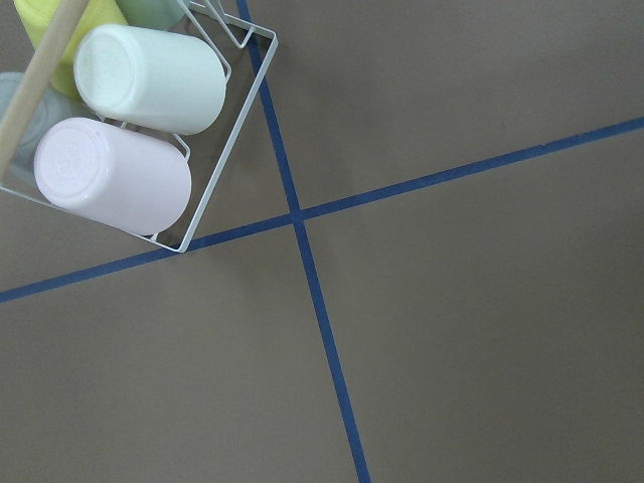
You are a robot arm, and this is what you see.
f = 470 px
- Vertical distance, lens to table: 426 mm
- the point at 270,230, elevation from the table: 0 mm
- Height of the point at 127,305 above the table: 0 mm
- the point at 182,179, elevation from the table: 98 mm
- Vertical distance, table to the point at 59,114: 145 mm
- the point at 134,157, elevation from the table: 144 mm
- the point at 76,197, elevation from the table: 161 mm
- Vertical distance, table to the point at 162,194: 115 mm
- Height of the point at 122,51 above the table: 162 mm
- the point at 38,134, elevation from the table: 153 mm
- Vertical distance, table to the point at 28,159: 148 mm
